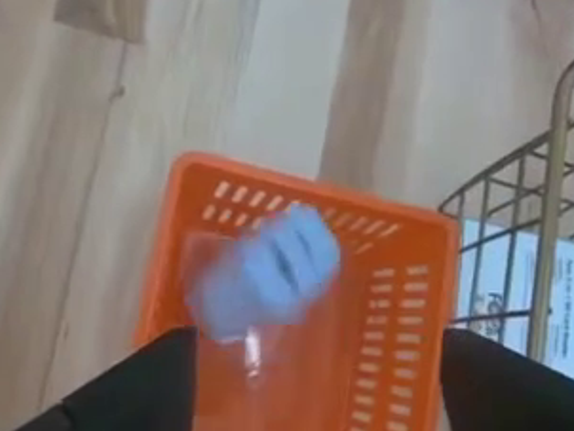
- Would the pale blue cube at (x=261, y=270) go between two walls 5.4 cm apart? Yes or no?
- yes
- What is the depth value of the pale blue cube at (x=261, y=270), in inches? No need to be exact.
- 9 in
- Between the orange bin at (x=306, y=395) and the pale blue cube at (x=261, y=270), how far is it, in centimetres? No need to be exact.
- 8 cm
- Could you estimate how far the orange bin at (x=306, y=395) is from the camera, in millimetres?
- 271 mm
